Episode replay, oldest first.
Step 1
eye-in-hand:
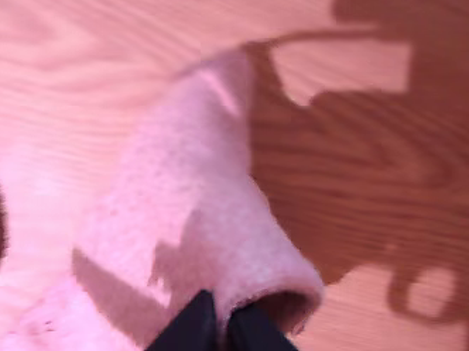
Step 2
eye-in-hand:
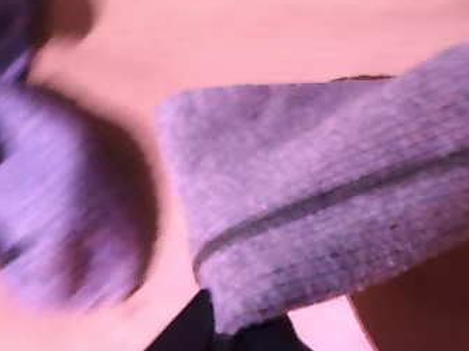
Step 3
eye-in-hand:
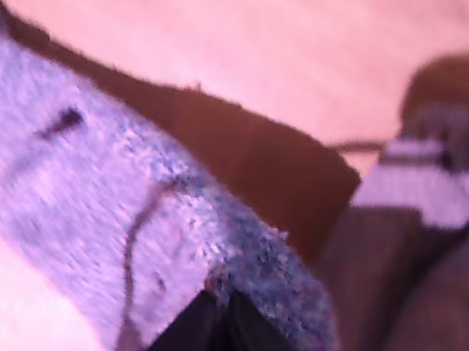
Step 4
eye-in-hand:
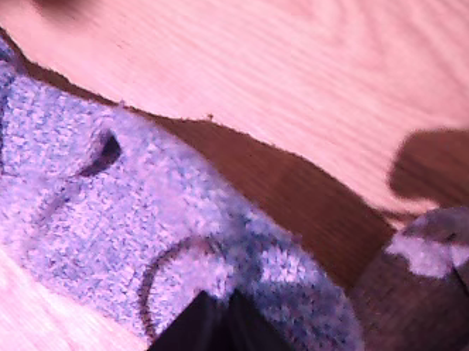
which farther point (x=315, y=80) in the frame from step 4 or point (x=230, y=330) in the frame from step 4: point (x=315, y=80) in the frame from step 4
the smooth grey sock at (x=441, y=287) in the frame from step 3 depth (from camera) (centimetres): 19
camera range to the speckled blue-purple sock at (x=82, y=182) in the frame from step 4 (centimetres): 23
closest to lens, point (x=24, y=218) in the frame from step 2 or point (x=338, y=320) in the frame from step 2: point (x=338, y=320) in the frame from step 2
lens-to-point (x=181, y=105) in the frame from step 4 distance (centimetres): 25
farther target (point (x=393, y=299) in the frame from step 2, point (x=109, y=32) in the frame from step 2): point (x=109, y=32) in the frame from step 2
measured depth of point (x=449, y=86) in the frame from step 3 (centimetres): 24
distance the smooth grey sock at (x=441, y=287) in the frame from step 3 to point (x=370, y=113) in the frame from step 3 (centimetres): 8
